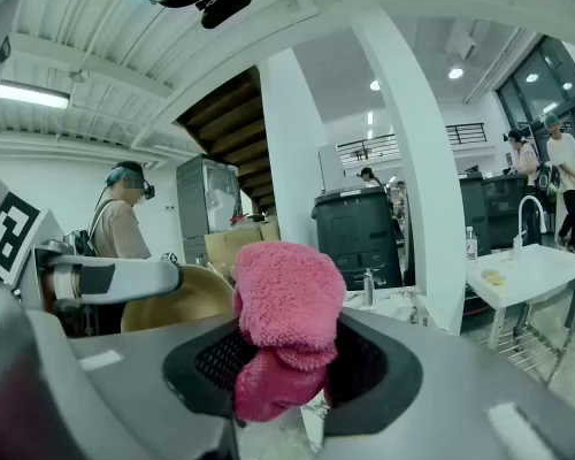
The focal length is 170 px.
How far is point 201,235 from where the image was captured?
5.513ft

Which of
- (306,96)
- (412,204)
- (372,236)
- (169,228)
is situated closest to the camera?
(412,204)

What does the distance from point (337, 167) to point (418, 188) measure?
1692 millimetres

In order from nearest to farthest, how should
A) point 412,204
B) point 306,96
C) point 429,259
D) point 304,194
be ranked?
1. point 429,259
2. point 412,204
3. point 304,194
4. point 306,96

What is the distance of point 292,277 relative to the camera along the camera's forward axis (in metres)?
0.082

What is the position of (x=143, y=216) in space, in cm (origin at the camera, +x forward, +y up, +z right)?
(258.3, 20.8, -253.5)

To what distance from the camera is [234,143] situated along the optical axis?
86.10 inches

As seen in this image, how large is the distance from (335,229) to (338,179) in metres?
1.325

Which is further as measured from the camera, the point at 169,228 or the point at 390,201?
the point at 169,228

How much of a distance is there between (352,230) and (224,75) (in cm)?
180.7

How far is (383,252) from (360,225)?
0.240 metres

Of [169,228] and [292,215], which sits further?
[169,228]

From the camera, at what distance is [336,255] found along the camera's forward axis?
3.835ft

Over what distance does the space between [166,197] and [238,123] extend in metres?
2.109

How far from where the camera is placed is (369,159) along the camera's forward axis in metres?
4.997

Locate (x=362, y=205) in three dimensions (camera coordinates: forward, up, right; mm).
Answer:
(1078, 161, 495)

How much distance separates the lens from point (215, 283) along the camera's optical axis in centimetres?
16.7

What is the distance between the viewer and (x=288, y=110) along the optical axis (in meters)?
1.425

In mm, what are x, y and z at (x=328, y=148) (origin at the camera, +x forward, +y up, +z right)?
(2230, 1124, 560)

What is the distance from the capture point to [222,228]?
1744 mm

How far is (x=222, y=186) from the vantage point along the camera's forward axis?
1.808 m

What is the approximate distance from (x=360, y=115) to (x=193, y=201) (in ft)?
18.668

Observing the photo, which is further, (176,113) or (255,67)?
(176,113)
